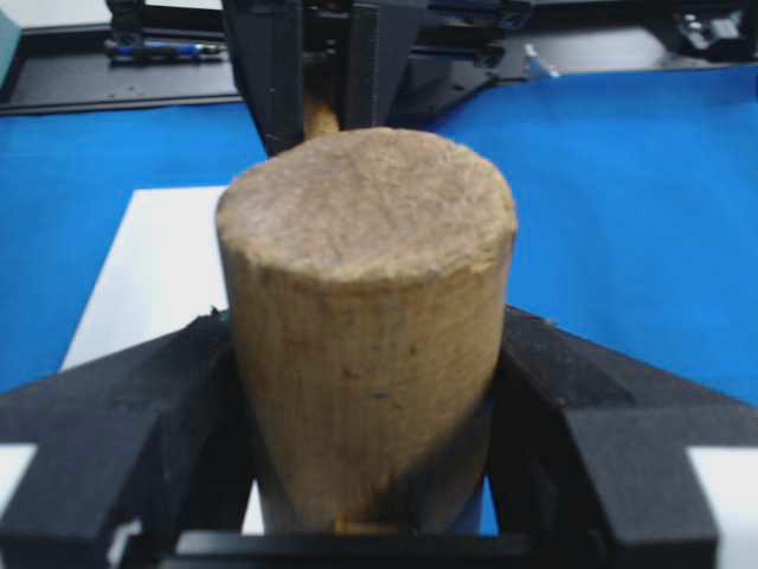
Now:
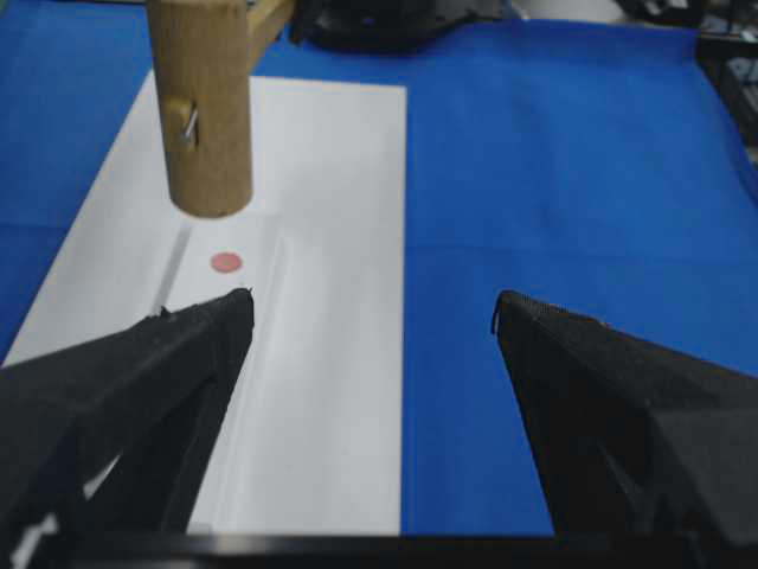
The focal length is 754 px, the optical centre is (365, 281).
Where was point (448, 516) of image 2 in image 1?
out of view
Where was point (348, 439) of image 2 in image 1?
out of view
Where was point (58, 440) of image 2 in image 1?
on the gripper
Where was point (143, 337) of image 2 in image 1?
on the gripper
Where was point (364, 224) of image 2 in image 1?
hidden
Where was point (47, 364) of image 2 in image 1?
on the gripper
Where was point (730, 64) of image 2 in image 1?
out of view
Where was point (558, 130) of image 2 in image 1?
[608, 209]
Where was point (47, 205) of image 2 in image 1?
[23, 375]
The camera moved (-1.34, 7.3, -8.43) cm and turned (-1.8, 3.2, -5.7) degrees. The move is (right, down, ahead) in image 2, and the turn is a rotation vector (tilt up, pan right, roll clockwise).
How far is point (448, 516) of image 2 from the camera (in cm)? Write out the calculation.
In image 1: out of view, so can't triangulate
Depth by eye ≈ 37.7 cm
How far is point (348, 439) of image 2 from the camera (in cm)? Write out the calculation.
In image 1: out of view, so can't triangulate
Depth by eye ≈ 40.2 cm
